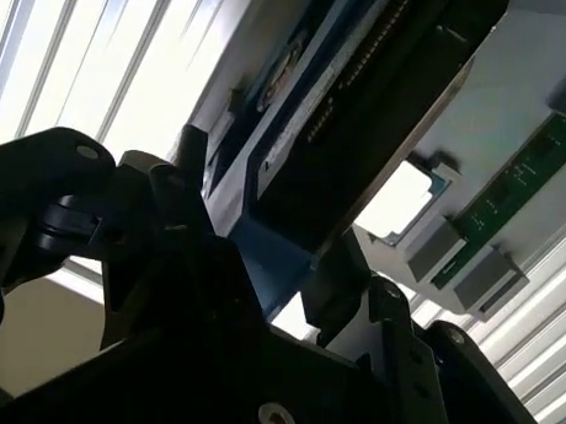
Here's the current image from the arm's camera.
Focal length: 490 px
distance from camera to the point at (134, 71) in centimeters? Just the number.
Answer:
24.3
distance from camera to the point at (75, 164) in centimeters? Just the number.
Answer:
9.6
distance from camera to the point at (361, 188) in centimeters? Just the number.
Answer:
11.0
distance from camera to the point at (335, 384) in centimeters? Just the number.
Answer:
8.2
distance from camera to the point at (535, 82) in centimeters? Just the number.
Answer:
24.7
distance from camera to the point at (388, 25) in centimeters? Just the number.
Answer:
9.6
